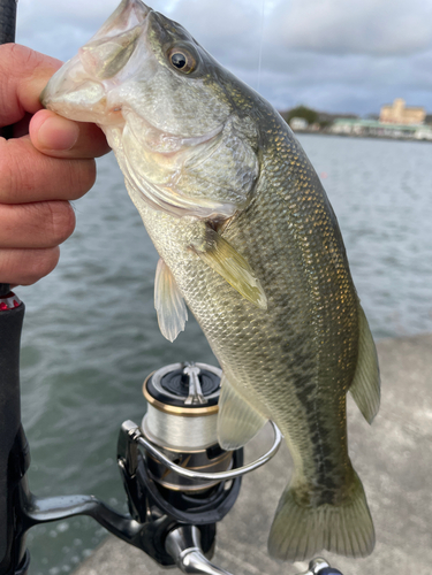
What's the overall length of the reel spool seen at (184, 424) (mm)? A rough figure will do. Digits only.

59

